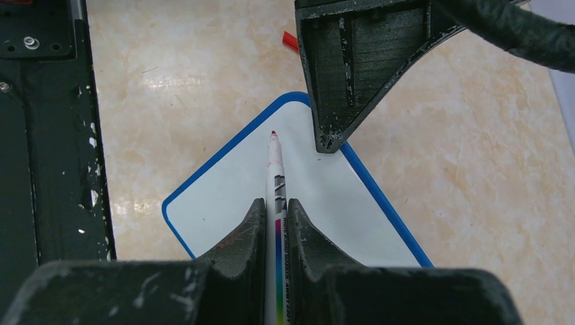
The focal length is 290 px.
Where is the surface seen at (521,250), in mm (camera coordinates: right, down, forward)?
(350, 128, 434)

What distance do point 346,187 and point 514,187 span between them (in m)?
0.400

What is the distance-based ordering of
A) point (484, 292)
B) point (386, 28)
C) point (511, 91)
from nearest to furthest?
point (484, 292) → point (386, 28) → point (511, 91)

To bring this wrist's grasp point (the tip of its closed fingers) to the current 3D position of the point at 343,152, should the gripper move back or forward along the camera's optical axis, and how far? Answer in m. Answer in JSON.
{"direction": "forward", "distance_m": 0.041}

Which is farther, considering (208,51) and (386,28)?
(208,51)

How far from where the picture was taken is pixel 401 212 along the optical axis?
1.300 ft

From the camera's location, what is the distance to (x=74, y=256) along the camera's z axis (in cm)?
29.7

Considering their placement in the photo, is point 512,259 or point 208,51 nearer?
point 208,51

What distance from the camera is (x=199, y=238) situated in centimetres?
29.1

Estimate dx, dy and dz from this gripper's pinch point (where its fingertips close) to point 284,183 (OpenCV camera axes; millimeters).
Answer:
(2, -11, -2)

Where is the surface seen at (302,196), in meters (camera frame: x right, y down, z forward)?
(0.011, 0.024, 0.217)

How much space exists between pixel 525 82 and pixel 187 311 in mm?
638

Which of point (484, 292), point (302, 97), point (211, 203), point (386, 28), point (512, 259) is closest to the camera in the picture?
point (484, 292)

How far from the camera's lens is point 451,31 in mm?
125

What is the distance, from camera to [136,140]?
0.331 metres

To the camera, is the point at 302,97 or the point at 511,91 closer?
the point at 302,97

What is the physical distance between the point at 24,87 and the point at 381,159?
0.425 metres

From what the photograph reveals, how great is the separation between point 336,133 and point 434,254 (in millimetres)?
316

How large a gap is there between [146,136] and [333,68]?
0.257m

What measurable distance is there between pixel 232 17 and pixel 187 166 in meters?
0.205

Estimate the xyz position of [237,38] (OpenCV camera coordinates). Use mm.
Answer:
(-65, -164, 379)

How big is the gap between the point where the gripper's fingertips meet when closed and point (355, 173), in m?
0.067

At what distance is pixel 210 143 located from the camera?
0.350 metres

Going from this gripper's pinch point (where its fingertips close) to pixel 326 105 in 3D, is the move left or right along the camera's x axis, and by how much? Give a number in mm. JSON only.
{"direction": "right", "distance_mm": 26}

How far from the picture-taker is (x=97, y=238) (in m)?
0.305

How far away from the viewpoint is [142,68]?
34.5 centimetres

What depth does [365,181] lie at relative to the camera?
0.623 ft
